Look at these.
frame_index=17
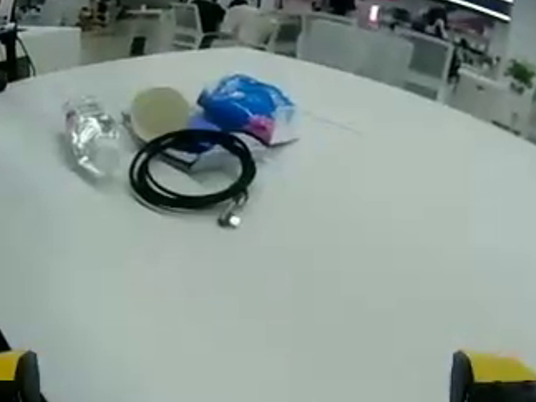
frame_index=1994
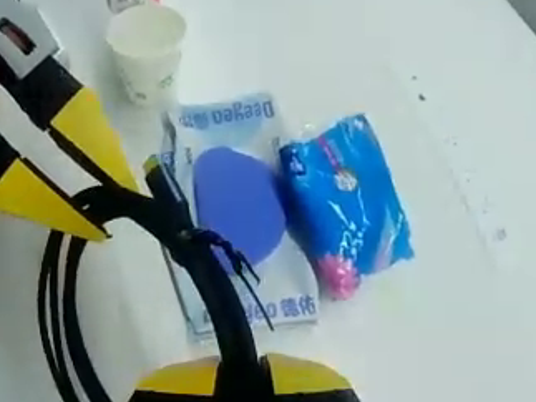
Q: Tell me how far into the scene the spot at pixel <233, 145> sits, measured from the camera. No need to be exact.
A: 313 mm
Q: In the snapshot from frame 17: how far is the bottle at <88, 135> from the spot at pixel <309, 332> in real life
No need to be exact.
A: 289 mm
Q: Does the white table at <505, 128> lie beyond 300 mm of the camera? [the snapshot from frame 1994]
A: yes
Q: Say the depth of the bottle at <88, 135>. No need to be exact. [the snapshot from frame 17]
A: 334 mm
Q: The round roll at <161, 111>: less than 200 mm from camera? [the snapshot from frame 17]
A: no
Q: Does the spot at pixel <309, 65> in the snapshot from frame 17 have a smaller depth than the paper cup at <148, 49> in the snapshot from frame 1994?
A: no
